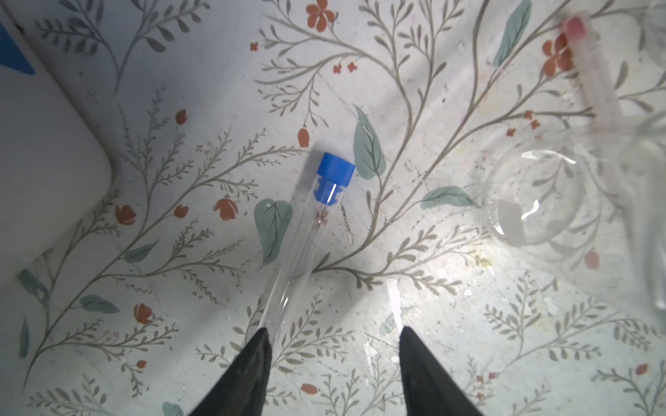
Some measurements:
- whats the distance gripper tips -> the loose tube at (x=306, y=231)
Use m. Just the number.
= 0.049
